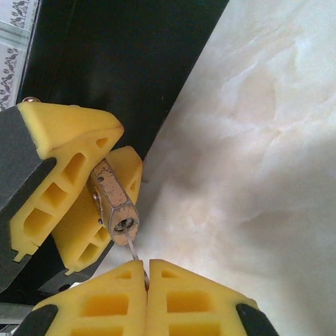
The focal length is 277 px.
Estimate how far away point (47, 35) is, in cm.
12.0
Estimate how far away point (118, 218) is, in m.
0.104
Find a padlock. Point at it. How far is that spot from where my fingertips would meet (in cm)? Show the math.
Where the fingertips would meet: pixel (144, 274), depth ≈ 9.3 cm
Padlock: pixel (115, 209), depth ≈ 10.1 cm
Forward = object depth − fingertip depth = 10.1 − 9.3 = 0.8 cm
Right of the fingertips ≈ -1.1 cm
Down from the fingertips ≈ -2.1 cm
Straight-line distance = √(forward² + right² + down²) = √(0.8² + (-1.1)² + (-2.1)²) = 2.5 cm
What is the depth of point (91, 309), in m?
0.070
